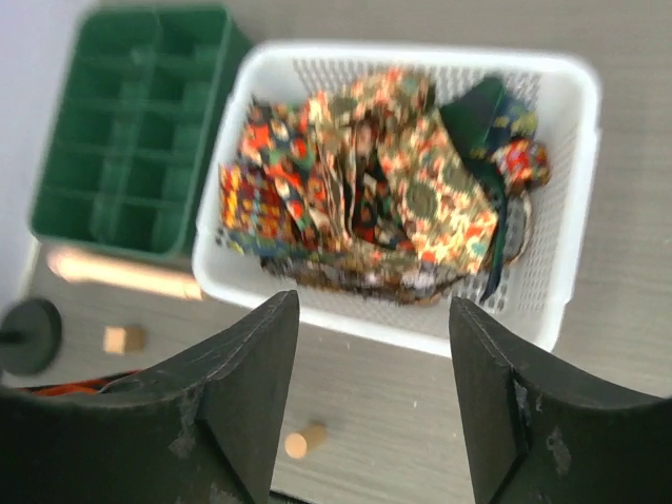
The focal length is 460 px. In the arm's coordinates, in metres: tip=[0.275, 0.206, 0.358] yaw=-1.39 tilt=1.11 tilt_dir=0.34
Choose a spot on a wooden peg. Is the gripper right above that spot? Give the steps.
Wooden peg: at (307, 438)
Where the gripper would land: (477, 335)
Error right in the picture: about -0.167 m
Error up in the picture: about -0.103 m
Picture right, in the arm's axes = (cos(yaw), sin(yaw)) = (cos(-1.39), sin(-1.39)) = (0.180, -0.984)
Picture up, in the arm's axes = (-sin(yaw), cos(yaw)) = (0.984, 0.180)
Move = error right * picture right + error up * picture up = -0.167 * (0.180, -0.984) + (-0.103) * (0.984, 0.180) = (-0.131, 0.146) m
Goal = tip + move = (0.275, 0.206) + (-0.131, 0.146) = (0.144, 0.352) m
Distance to move = sqrt((-0.131)^2 + 0.146^2) = 0.196 m
Lined up (within 0.02 m)? 0.196 >= 0.02, so no
